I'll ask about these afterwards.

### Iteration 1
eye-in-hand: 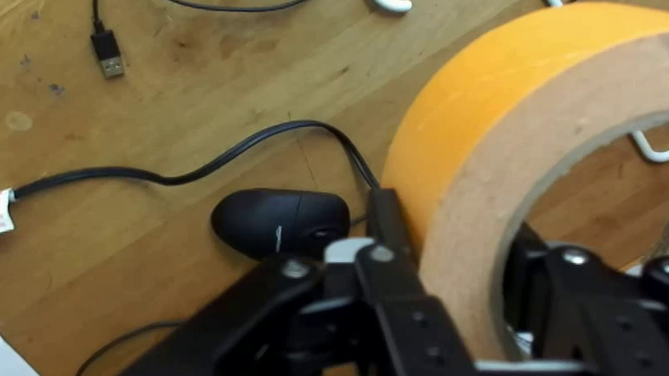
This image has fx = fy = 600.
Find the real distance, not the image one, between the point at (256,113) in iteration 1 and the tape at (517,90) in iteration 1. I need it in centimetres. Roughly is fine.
approx 33 cm


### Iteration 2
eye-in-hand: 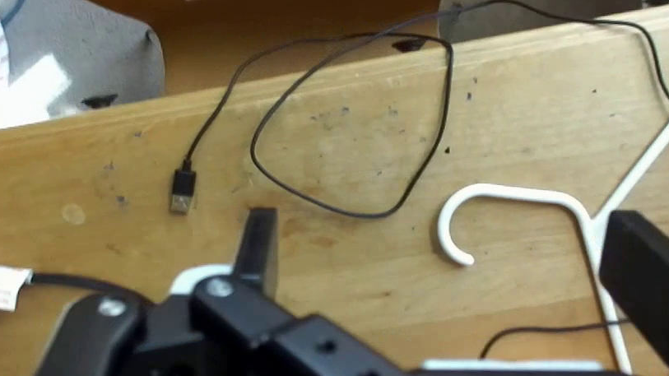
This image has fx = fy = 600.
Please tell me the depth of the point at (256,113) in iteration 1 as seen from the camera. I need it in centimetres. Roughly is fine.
That's 44 cm.

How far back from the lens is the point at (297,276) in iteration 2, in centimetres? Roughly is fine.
I'd estimate 44 cm.

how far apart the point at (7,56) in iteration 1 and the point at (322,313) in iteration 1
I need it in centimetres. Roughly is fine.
The distance is about 37 cm.

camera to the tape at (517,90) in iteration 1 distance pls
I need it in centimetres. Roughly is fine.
It's about 13 cm away.

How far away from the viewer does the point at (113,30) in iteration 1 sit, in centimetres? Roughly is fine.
I'd estimate 40 cm.

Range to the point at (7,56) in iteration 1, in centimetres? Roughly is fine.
40 cm from the camera.

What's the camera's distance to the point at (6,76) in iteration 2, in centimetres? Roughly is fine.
It's 114 cm away.

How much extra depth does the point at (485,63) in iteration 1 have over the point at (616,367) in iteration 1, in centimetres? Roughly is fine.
6 cm, approximately.

